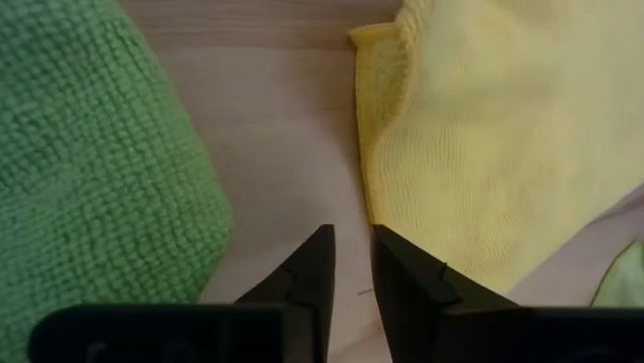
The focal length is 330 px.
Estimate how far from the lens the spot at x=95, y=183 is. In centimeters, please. approx. 7.8cm
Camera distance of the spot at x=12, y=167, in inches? approx. 2.8in
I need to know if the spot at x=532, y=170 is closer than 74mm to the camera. no
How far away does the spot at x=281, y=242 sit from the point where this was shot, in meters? approx. 0.112m
